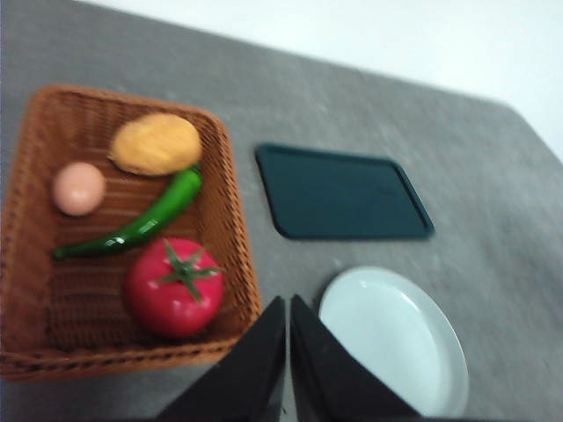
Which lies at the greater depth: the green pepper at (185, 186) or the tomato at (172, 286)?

The green pepper

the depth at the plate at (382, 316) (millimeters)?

~474 mm

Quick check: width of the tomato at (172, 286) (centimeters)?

~7.6 cm

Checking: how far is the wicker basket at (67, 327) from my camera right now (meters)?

~0.326 m

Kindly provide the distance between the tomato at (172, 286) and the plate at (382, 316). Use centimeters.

~26.7 cm

